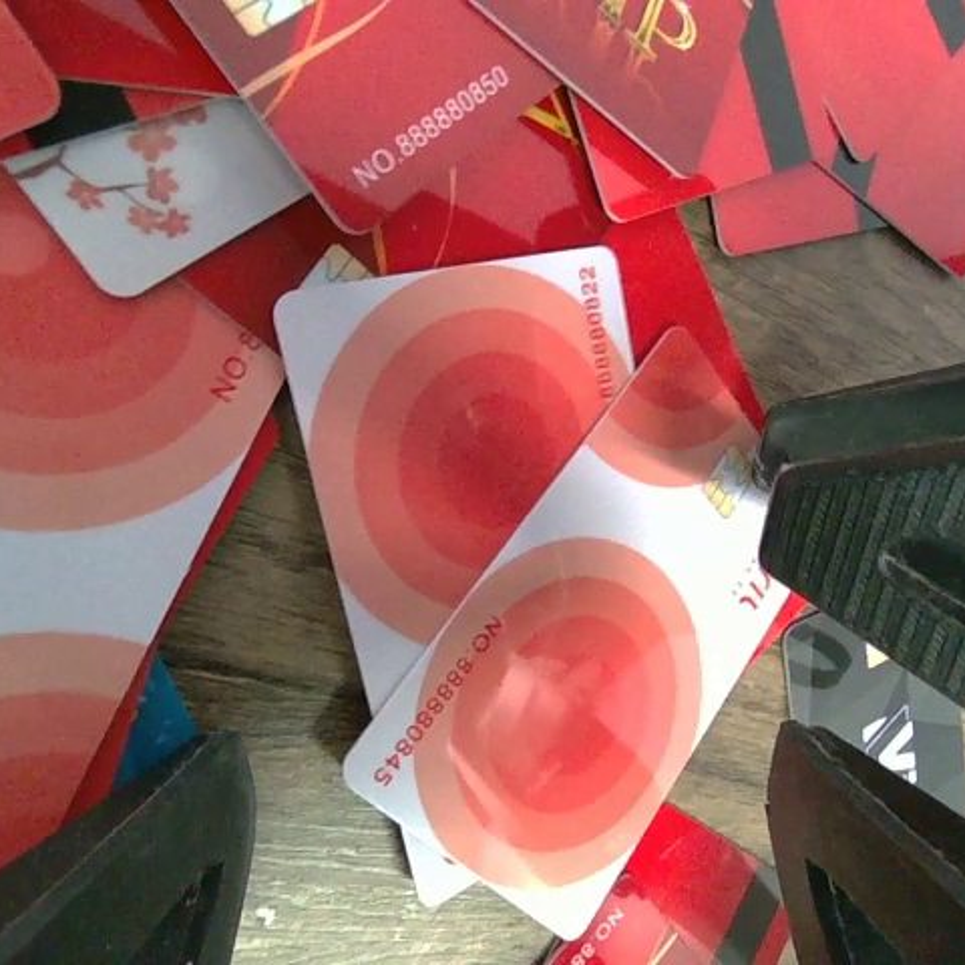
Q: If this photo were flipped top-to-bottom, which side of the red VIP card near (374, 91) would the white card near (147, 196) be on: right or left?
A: left
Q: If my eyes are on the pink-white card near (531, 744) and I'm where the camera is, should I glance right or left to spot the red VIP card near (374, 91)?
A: left
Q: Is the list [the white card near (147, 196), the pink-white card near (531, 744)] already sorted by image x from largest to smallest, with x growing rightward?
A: no
